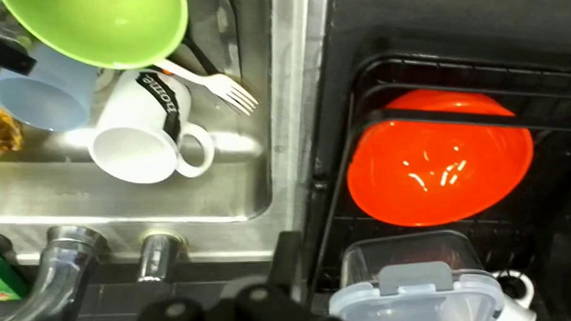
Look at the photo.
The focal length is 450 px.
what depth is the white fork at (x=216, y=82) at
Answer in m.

Maybe 0.523 m.

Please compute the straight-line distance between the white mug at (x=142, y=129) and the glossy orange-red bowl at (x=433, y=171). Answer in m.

Around 0.287 m, point to point.

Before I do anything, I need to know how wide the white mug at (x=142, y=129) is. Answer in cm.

It measures about 13.2 cm.

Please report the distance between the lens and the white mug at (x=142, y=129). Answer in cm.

Maybe 45.0 cm.

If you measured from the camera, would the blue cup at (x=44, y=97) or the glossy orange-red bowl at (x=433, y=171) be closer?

That's the glossy orange-red bowl.

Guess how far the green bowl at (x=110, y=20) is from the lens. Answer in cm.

Its depth is about 41.8 cm.

